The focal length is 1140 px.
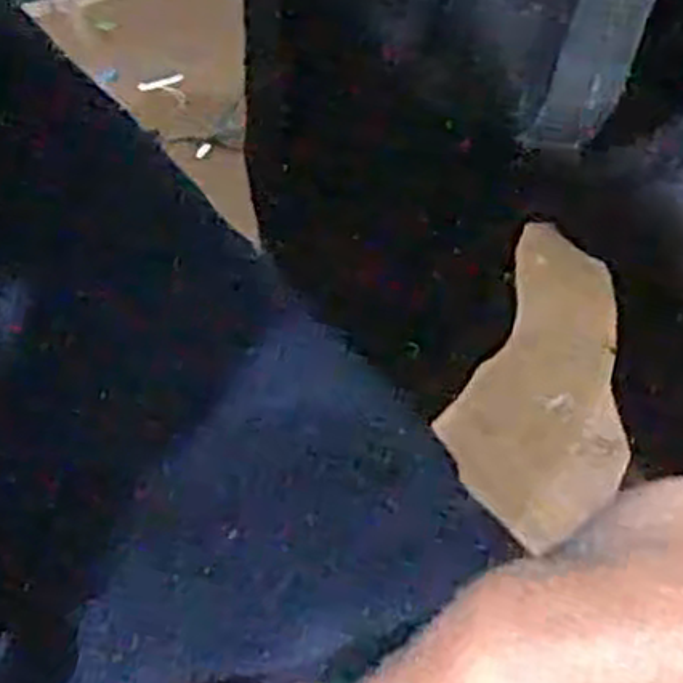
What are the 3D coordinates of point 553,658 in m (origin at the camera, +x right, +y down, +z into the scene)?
(0.021, 0.033, 0.127)

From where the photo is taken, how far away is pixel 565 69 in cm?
42.5

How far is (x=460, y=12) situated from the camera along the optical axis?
467mm

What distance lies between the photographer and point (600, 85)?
0.426m

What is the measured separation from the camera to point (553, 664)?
127 mm

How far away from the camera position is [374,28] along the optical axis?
0.482 m

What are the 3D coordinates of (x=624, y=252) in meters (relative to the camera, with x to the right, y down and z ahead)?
(0.130, -0.043, 0.557)

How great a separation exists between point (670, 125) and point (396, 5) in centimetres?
13.6

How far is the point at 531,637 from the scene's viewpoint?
12.9 cm

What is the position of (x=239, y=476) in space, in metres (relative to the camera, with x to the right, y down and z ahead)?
(-0.019, 0.025, 0.214)

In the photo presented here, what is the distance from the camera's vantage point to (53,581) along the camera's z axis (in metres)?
0.195

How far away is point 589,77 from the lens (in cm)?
42.4

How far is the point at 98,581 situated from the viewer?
198 mm
